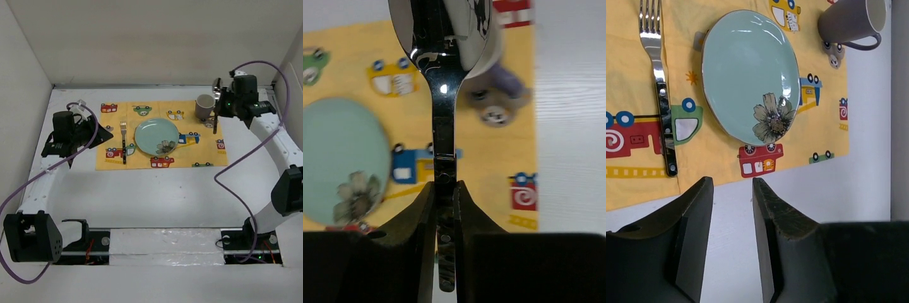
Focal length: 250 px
Prompt: In the approach direction, what's the distance between the fingertips and the fork at (x=657, y=82)? Round it. Say it as you would aloud.
Response: Seventeen centimetres

Prompt: Tell me whether the fork at (x=657, y=82) is left or right of the end effector.
Response: Left

